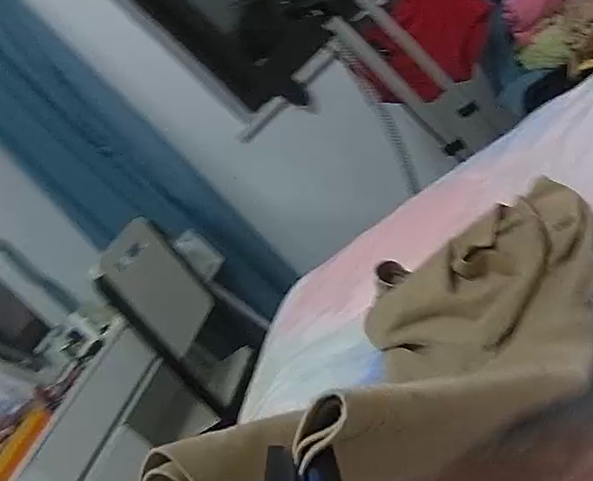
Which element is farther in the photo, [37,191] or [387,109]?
[37,191]

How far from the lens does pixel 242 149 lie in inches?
87.52

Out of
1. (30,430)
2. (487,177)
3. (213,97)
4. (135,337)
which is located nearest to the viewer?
(487,177)

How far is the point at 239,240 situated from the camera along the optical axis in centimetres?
233.4

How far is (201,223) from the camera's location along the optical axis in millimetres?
2330

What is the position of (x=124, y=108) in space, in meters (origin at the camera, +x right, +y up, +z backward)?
(-0.599, 0.474, -2.200)

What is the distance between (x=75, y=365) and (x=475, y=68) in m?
1.356

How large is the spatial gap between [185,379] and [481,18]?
120.7 cm

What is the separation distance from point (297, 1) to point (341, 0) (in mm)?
153

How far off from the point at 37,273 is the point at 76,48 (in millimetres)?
815

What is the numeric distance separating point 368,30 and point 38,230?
1459 mm

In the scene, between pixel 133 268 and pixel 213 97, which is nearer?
pixel 133 268

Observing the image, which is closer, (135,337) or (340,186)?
(135,337)

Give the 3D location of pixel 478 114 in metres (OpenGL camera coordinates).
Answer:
(0.446, 0.317, -1.539)

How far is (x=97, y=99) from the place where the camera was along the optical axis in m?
2.185

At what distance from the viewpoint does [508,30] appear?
1539 millimetres

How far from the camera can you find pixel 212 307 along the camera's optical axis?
195.4 centimetres

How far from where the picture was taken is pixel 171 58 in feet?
6.924

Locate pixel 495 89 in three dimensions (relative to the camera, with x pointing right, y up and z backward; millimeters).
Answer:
(510, 398, -1587)

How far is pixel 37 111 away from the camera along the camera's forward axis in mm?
2216

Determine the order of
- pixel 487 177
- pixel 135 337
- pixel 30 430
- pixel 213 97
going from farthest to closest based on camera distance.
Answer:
pixel 213 97 → pixel 135 337 → pixel 30 430 → pixel 487 177

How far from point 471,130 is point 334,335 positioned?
86.6 centimetres

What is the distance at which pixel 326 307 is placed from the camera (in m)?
0.944
